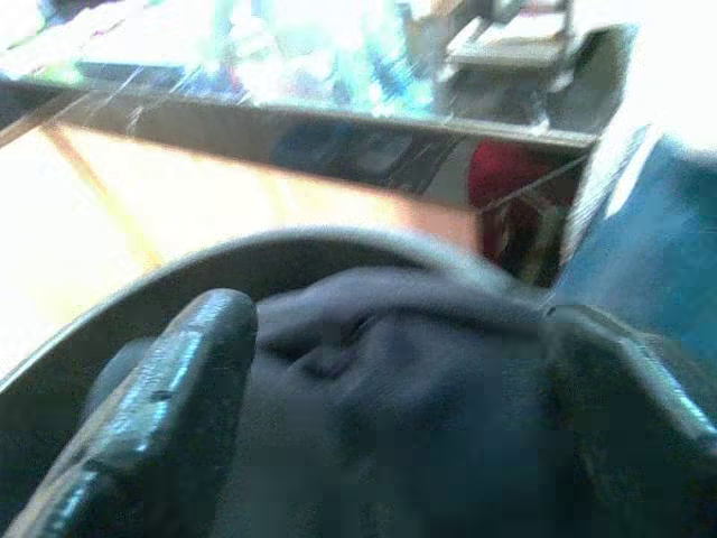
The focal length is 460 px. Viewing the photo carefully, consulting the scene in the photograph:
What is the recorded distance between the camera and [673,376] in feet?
0.220

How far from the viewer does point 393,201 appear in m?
0.536

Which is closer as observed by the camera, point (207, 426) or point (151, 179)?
point (207, 426)

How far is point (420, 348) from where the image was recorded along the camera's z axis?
114 millimetres

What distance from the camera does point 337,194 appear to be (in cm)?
59.3

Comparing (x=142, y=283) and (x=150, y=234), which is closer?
(x=142, y=283)

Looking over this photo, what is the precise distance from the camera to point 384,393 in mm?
107

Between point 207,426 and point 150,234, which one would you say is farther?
point 150,234

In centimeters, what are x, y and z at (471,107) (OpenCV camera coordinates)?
(9.6, -14.2, 40.0)

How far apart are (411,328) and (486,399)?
0.028 meters

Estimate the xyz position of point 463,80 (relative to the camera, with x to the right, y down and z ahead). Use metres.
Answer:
(0.095, -0.177, 0.428)

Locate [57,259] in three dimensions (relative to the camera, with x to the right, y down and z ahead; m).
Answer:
(-0.737, -0.021, 1.097)

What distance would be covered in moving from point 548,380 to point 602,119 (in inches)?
12.54

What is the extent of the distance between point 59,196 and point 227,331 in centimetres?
124.2

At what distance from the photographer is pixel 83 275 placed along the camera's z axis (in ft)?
3.756

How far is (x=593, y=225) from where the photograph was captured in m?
0.330

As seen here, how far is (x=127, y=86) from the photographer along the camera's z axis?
28.64 inches

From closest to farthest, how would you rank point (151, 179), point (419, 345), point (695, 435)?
point (695, 435) < point (419, 345) < point (151, 179)

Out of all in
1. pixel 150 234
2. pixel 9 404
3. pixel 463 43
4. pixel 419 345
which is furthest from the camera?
pixel 150 234

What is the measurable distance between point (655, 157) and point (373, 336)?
21.6 centimetres

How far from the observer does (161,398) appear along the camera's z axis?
2.45 inches

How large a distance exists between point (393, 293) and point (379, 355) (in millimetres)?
22

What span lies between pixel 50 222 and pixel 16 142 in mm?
187
